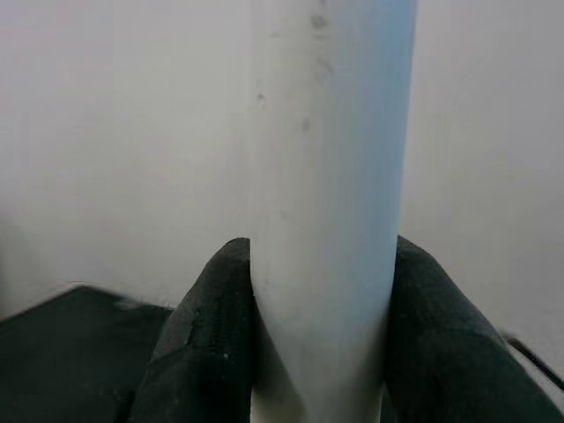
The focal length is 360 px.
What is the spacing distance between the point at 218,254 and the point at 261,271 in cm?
1.5

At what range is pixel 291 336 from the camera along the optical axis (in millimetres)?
67

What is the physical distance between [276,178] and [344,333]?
31mm

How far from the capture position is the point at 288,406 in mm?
70

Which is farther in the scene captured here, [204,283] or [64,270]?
[64,270]

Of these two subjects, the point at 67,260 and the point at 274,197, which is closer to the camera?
the point at 274,197

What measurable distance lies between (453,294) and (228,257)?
0.145 feet

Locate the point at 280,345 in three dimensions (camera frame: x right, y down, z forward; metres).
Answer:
(-0.001, 0.025, 0.068)

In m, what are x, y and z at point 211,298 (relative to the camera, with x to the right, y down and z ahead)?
(-0.013, 0.016, 0.064)

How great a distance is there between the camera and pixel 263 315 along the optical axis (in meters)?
0.069

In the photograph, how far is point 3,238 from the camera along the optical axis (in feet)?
2.847

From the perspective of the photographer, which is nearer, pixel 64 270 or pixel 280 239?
pixel 280 239

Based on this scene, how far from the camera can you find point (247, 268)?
0.243ft

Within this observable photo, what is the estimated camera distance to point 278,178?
6.2 cm

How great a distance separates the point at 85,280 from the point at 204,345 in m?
0.895

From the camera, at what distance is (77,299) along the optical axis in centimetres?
81.4

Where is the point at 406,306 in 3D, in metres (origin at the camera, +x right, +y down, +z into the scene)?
(0.022, 0.017, 0.066)

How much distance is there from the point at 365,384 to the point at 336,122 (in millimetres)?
51

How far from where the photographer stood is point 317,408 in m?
0.069

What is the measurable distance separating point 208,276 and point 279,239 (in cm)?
1.8

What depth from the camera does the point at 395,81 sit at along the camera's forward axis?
0.061 meters
